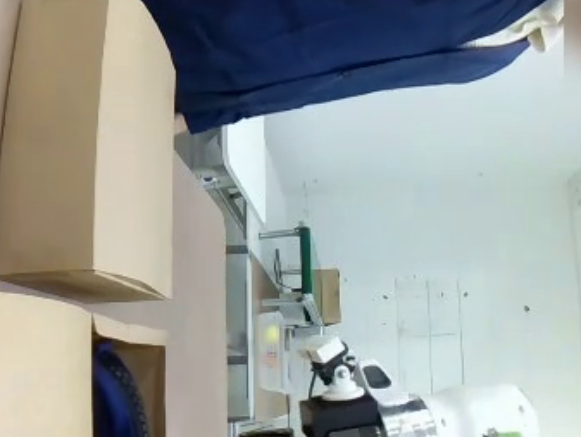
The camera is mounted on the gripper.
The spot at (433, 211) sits 3908 mm from the camera.
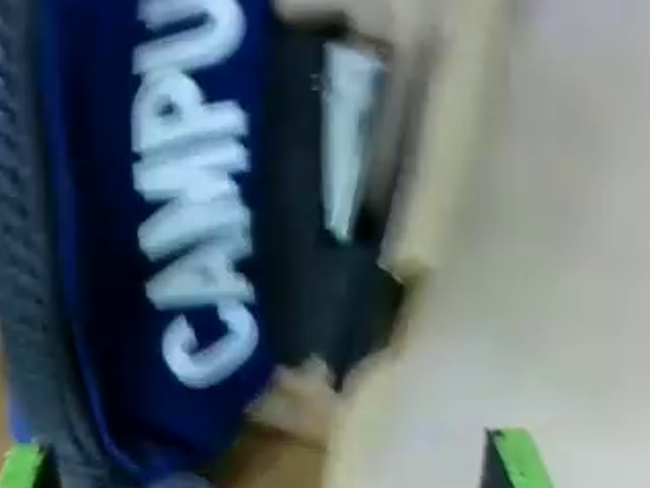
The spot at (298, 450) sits 282 mm from the camera.
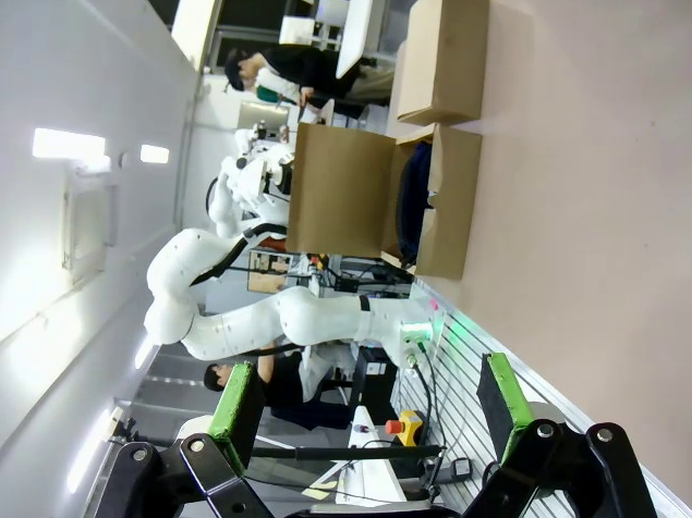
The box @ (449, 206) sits 631 mm from the camera.
